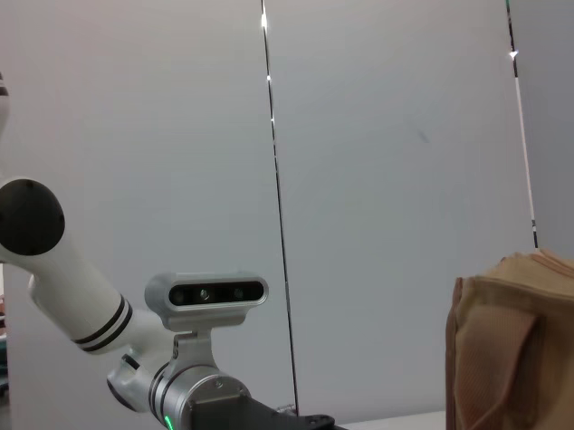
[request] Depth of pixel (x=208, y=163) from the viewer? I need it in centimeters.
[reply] About 86.6 cm
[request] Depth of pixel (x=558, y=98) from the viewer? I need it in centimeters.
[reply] About 84.8 cm
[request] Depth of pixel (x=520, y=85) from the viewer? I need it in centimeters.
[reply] About 91.7 cm
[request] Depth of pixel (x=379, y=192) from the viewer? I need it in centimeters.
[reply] About 88.8 cm
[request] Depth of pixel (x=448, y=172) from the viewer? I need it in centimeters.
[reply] About 90.0 cm
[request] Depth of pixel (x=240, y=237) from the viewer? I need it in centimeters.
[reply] About 86.3 cm
